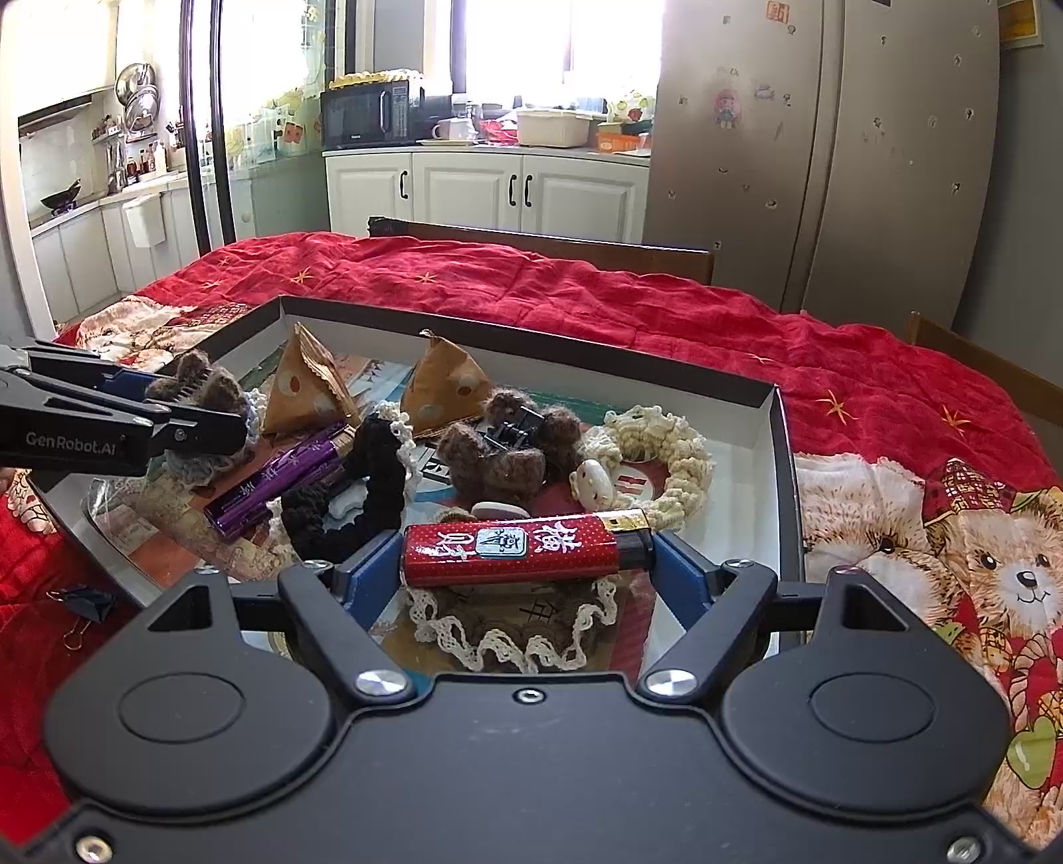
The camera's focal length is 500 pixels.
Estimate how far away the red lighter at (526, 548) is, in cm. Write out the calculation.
Real size ≈ 1.8 cm
Opposite edges: (525, 519), (529, 581)
Apparent size = √((529 − 525)² + (581 − 519)²) = 62 px
Depth = focal length × real size / apparent size = 500 × 1.8 / 62 = 14.5 cm
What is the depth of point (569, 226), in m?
1.597
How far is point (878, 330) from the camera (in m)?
0.378
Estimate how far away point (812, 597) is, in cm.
8.4
